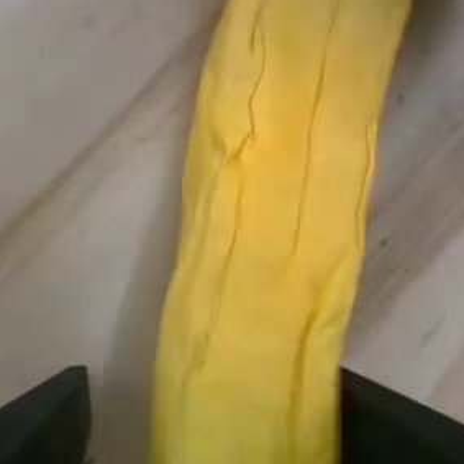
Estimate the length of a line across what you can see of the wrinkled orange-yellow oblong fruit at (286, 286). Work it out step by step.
Physical size ≈ 3.4 cm
Edge pixels: (176, 269), (352, 297)
Apparent size = √((352 - 176)² + (297 - 269)²) = 178 px
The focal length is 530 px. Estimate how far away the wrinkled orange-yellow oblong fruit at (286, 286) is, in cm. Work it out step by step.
Depth = focal length × physical size / apparent size = 530 × 3.4 / 178 = 10.1 cm
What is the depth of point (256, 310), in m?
0.096
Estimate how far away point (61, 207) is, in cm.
10.9
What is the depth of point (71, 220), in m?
0.109
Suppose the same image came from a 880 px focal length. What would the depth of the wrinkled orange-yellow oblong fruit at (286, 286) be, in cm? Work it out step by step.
Depth = focal length × physical size / apparent size = 880 × 3.4 / 178 = 16.8 cm
